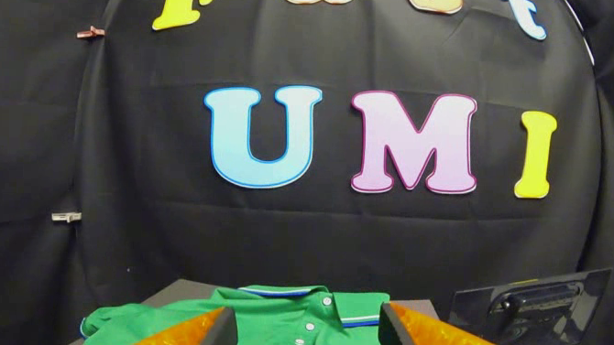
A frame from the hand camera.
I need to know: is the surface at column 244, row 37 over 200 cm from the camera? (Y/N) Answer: N.
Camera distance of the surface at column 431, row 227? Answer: 87.9 cm.
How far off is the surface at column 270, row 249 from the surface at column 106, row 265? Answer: 79.5 cm.
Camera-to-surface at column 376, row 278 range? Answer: 90.3 cm.
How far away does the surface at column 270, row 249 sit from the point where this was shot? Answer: 94.2 cm.
